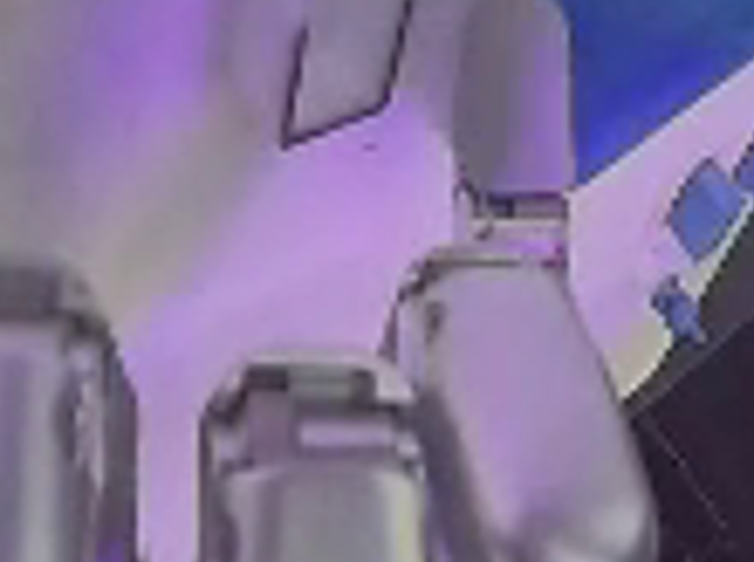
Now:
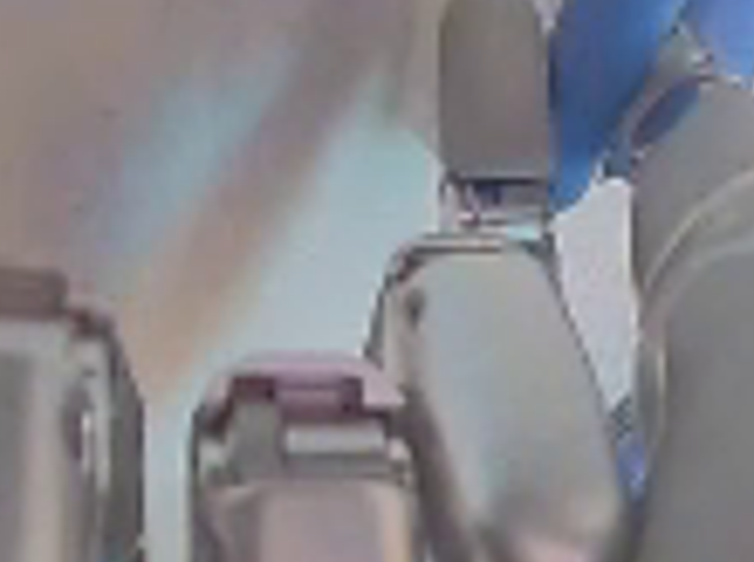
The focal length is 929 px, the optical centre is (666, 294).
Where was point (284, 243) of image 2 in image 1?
[88, 210]
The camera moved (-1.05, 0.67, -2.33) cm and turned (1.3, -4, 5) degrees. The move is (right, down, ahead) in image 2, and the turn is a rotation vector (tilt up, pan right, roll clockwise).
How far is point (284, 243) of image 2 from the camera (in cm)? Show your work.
In image 1: (88, 210)
Lens distortion: too large to triangulate
Depth ≈ 14.3 cm
